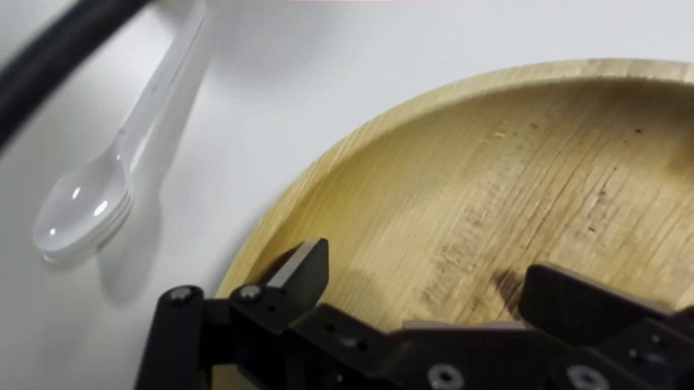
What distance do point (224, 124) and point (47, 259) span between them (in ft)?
0.416

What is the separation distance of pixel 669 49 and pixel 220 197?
233 millimetres

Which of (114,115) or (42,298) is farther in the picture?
(114,115)

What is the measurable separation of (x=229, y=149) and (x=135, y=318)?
0.331ft

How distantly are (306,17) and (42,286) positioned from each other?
214mm

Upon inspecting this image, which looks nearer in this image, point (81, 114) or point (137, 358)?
point (137, 358)

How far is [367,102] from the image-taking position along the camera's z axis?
0.212 m

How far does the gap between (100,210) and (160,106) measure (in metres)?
0.069

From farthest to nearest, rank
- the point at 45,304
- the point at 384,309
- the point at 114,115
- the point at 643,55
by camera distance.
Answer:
the point at 114,115 > the point at 45,304 > the point at 643,55 > the point at 384,309

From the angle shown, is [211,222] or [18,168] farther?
[18,168]

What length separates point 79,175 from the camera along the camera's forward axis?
0.724ft

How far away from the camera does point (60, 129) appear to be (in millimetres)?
250

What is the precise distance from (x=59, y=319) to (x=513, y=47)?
280 millimetres

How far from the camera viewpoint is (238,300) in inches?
4.16

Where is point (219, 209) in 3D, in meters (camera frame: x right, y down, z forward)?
(-0.069, 0.007, 0.214)

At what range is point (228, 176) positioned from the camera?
218 mm

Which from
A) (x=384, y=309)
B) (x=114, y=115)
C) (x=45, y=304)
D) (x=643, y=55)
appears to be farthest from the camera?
(x=114, y=115)

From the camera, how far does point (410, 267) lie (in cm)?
16.4

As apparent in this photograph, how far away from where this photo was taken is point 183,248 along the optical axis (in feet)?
0.695

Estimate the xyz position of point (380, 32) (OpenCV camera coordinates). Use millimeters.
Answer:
(18, -92, 221)

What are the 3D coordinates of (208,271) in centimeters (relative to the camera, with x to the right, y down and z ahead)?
(-7.2, 3.8, 20.6)

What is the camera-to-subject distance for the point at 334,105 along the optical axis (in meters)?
0.216

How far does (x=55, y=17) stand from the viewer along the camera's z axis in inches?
10.94
